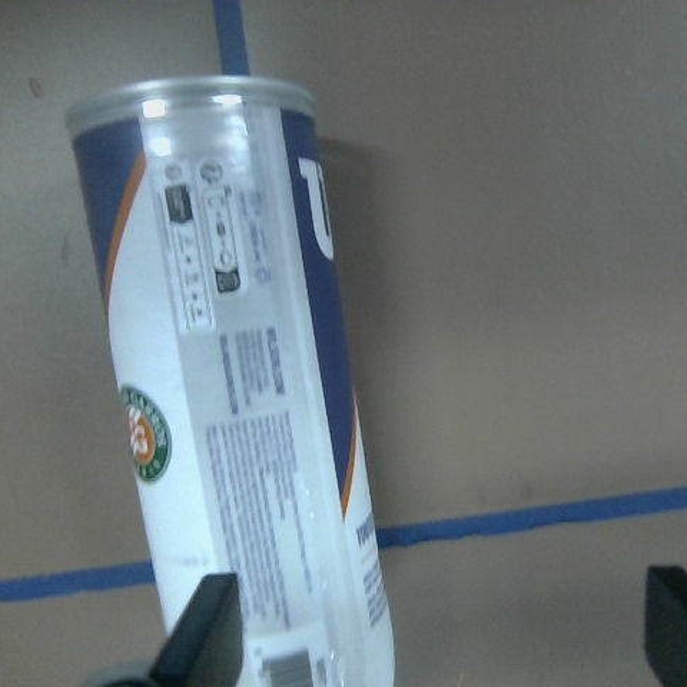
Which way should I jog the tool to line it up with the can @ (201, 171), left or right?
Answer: left
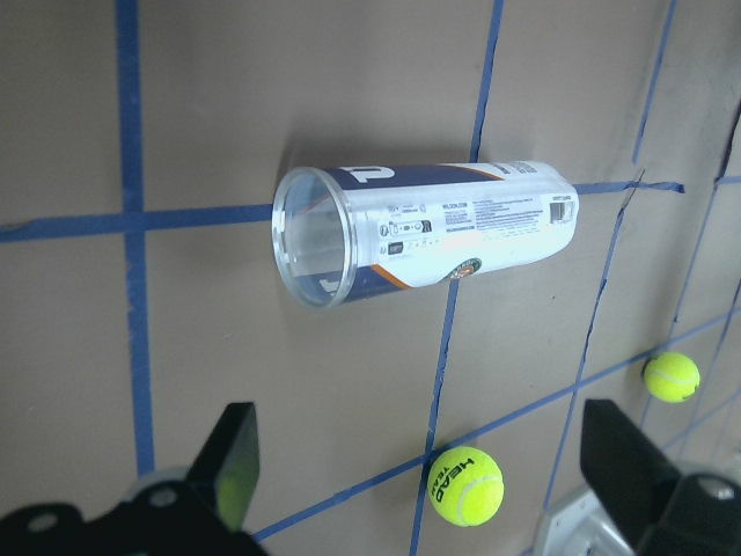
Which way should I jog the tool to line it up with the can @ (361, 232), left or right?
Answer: left
